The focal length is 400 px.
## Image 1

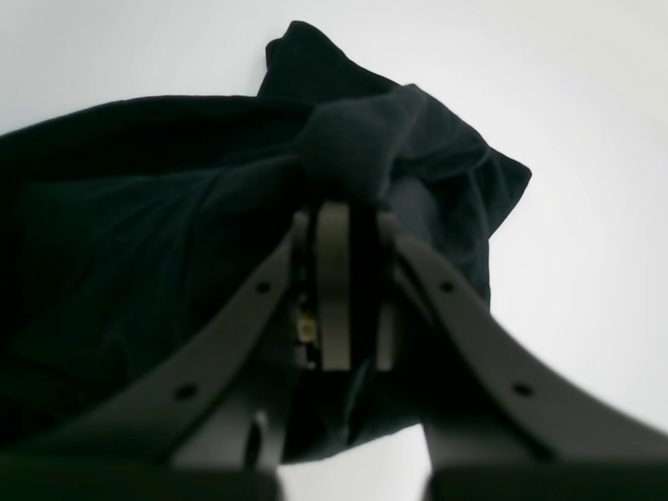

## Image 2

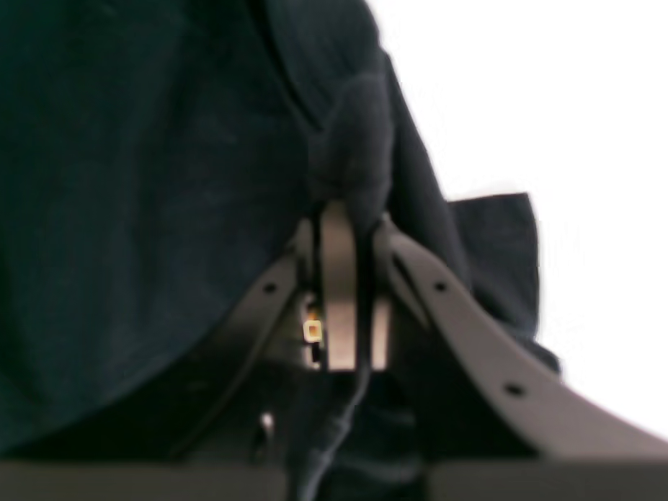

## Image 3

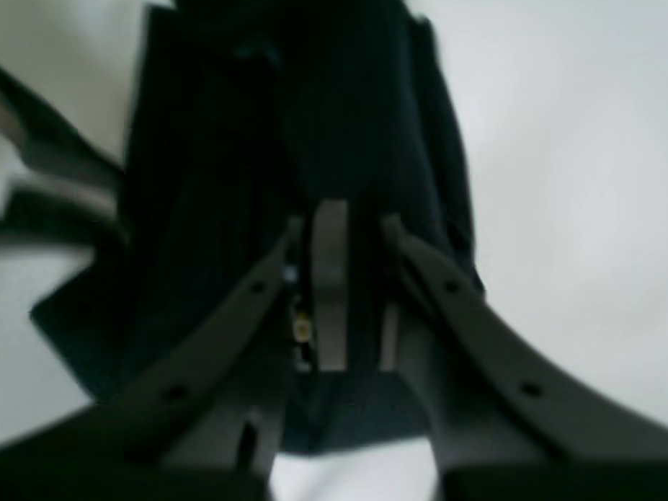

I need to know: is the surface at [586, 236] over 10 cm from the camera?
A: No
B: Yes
B
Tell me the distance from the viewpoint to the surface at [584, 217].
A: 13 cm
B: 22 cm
B
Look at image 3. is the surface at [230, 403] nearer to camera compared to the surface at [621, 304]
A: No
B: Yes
B
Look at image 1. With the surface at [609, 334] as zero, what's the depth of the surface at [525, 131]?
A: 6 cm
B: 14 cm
A
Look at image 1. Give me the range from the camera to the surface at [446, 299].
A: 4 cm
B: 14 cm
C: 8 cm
C
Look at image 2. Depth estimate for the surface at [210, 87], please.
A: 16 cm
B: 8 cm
A
